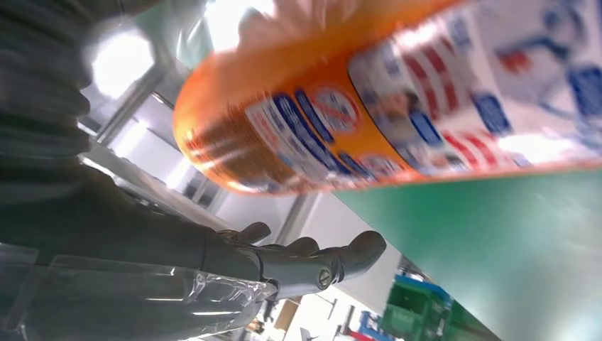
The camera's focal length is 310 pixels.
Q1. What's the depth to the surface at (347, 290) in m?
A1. 1.3 m

